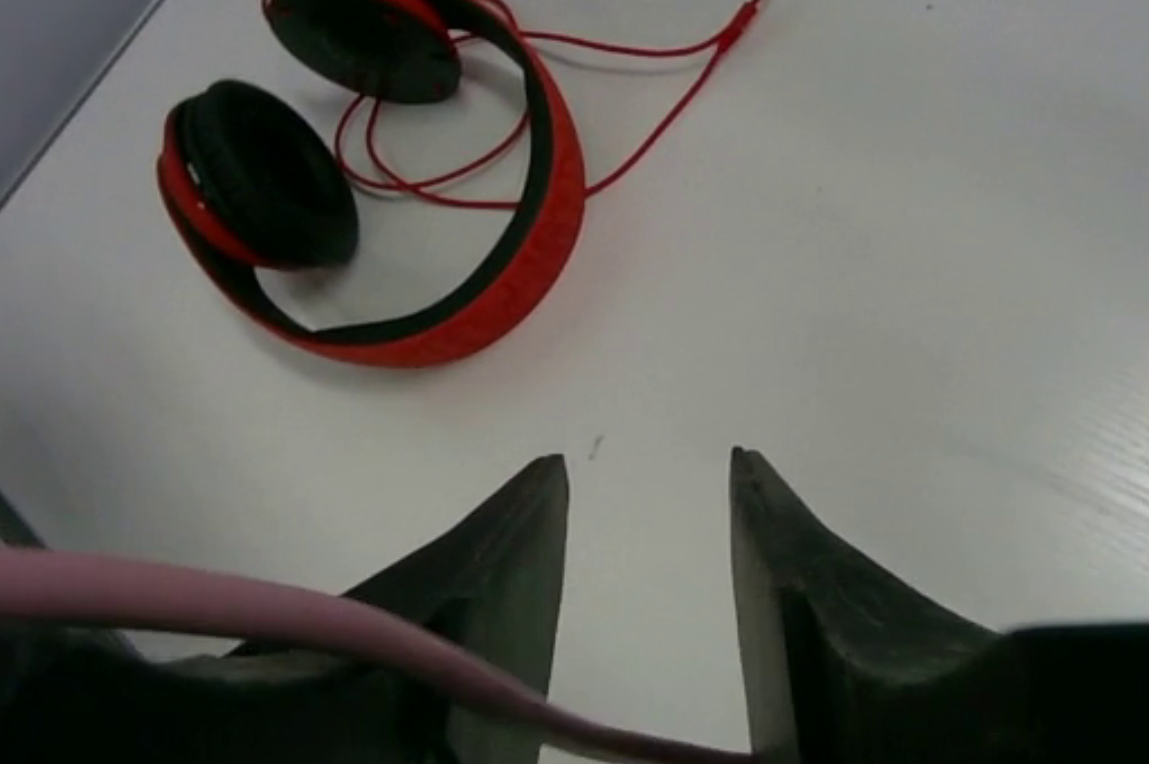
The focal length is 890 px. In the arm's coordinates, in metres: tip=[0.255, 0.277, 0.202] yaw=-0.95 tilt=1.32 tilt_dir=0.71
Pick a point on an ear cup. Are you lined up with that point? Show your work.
Ear cup: at (273, 183)
Spot straight below the gripper: (830, 619)
Error right in the picture ≈ -0.207 m
Error up in the picture ≈ 0.179 m
Picture right, in the arm's axes = (cos(yaw), sin(yaw)) = (cos(-0.95), sin(-0.95)) = (0.582, -0.813)
Picture up, in the arm's axes = (-sin(yaw), cos(yaw)) = (0.813, 0.582)
Move = error right · picture right + error up · picture up = -0.207 · (0.582, -0.813) + 0.179 · (0.813, 0.582) = (0.025, 0.272) m
Goal = tip + move = (0.255, 0.277) + (0.025, 0.272) = (0.280, 0.549) m
Length of the move = √(0.025² + 0.272²) = 0.273 m
Lined up (within 0.02 m)? 0.273 ≥ 0.02, so no
